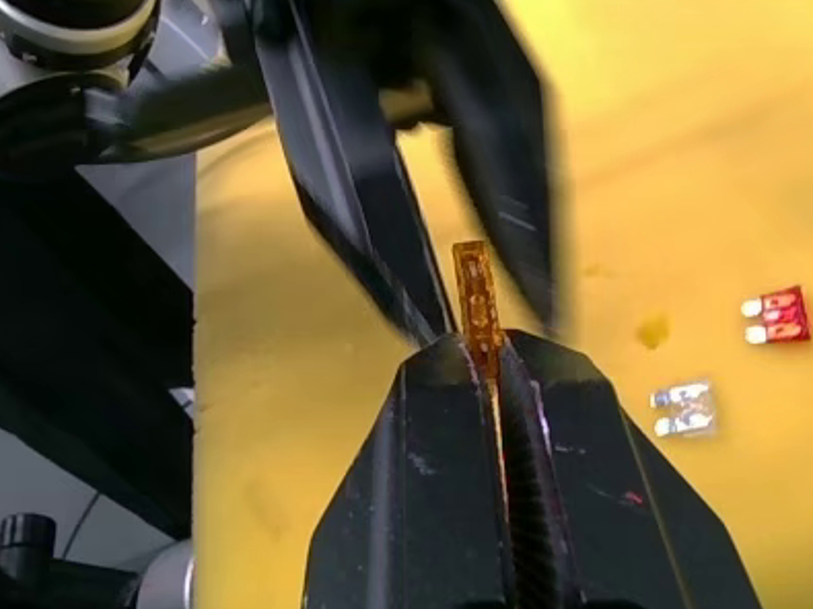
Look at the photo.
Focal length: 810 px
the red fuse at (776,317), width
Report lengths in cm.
About 1.8 centimeters.
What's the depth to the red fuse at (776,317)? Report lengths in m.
About 0.250 meters.
